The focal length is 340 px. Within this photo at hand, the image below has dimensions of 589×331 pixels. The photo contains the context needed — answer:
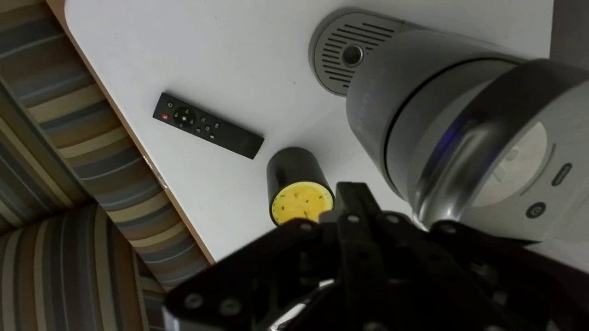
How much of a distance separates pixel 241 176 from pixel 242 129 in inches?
3.34

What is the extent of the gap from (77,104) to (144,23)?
0.609ft

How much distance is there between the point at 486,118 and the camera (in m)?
0.15

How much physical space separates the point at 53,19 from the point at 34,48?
48 mm

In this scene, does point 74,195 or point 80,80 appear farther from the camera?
point 74,195

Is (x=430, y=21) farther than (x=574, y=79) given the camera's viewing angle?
Yes

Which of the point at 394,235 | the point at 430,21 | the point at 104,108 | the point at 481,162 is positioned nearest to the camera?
the point at 394,235

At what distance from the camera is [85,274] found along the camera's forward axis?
2.271ft

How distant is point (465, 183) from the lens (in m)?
0.15

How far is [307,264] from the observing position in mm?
122

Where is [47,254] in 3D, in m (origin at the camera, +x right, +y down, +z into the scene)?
(-0.529, 0.189, 0.722)

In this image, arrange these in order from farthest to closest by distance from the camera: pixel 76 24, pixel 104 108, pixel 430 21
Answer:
1. pixel 104 108
2. pixel 430 21
3. pixel 76 24

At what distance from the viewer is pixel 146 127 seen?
0.48 meters

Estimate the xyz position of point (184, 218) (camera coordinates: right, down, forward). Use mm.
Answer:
(-193, 90, 592)

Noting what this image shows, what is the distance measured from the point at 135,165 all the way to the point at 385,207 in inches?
17.40

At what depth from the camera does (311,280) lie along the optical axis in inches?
4.87

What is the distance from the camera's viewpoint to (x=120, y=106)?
46.0 cm

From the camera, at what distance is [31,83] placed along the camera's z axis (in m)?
0.48

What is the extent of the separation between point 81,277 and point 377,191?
24.27 inches

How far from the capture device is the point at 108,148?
543 millimetres

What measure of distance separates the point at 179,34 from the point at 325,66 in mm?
190

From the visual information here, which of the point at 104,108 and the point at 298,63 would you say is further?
the point at 104,108

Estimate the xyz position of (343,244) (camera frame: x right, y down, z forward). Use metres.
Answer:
(0.015, 0.024, 0.104)
